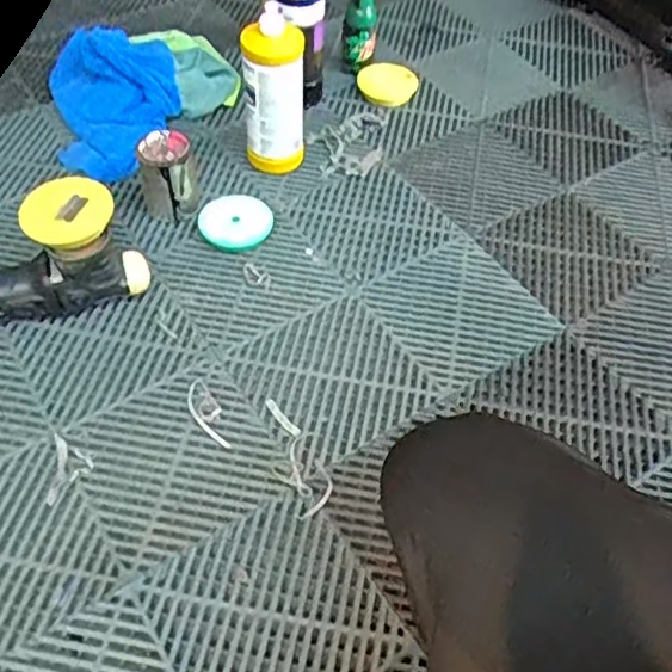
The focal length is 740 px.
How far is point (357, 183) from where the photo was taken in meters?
1.081

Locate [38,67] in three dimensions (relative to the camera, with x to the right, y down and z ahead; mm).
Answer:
(-495, -448, 1242)

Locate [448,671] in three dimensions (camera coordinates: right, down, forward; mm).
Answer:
(64, 192, 426)

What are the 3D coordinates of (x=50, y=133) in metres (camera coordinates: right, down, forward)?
(-0.429, -0.306, 1.123)

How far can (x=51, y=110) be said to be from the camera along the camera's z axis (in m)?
1.148

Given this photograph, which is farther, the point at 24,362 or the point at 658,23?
the point at 658,23

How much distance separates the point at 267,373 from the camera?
87.1 centimetres

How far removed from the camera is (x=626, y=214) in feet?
3.414

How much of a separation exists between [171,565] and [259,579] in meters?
0.087

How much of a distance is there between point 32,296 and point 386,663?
22.02 inches

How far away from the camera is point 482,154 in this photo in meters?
1.118

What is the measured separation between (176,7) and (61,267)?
73.0 cm

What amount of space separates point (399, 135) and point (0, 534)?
0.774 metres

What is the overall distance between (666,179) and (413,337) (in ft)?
1.635

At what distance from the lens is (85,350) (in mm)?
891

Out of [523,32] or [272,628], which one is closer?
[272,628]

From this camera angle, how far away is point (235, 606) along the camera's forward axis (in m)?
0.713

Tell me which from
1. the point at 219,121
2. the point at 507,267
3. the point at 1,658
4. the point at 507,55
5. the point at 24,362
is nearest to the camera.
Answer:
the point at 1,658

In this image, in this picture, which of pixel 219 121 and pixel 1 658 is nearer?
pixel 1 658

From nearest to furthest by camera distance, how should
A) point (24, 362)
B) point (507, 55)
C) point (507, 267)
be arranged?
1. point (24, 362)
2. point (507, 267)
3. point (507, 55)

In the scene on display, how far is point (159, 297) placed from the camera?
93.1 cm

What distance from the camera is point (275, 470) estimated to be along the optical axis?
0.792m

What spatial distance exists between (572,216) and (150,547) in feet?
2.337
